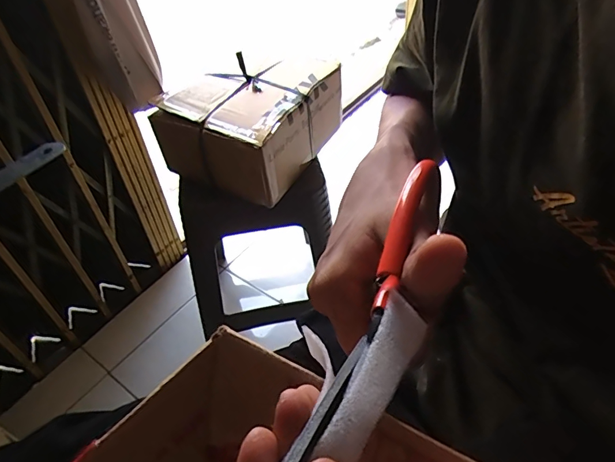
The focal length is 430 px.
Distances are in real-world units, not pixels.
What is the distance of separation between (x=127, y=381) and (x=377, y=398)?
109.4 centimetres

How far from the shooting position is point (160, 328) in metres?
1.127

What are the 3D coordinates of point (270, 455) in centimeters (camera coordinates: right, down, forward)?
(-1.1, 7.0, 13.4)

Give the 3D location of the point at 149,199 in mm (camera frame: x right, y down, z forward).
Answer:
(-420, -84, 1149)

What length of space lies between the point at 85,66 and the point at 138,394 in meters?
0.786

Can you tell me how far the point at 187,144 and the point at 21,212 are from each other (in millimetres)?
358

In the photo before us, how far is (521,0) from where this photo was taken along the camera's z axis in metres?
0.208

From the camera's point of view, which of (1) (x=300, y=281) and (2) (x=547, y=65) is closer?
(2) (x=547, y=65)

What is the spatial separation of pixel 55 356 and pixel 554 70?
47.53 inches

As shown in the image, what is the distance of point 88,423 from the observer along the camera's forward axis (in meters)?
0.408

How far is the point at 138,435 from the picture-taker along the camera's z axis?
194 mm

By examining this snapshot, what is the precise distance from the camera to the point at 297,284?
1.473 metres

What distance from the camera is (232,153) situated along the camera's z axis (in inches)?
27.62

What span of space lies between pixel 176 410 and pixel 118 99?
3.043 ft

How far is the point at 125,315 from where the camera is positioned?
46.13 inches

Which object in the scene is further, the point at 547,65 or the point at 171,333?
the point at 171,333

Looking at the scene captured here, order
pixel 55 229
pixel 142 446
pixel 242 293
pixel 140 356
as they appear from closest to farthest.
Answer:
pixel 142 446 < pixel 55 229 < pixel 140 356 < pixel 242 293

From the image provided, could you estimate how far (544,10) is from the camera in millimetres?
197

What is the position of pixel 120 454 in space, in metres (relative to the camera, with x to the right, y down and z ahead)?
(-0.082, 0.098, 0.189)

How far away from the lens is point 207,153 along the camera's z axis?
73.7 cm

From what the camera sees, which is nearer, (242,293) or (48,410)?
(48,410)

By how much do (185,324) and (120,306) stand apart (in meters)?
0.188

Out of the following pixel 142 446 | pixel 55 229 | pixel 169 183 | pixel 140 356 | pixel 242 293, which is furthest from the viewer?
pixel 169 183
